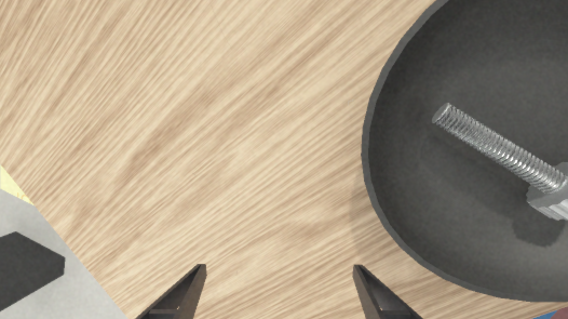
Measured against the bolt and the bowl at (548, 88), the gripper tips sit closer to the bolt.
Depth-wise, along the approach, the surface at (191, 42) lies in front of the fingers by 8.7 cm.
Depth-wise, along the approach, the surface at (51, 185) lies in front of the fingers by 11.0 cm.
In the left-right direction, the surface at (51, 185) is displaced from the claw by 17.5 cm to the left.
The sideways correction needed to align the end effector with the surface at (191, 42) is 5.0 cm to the left.
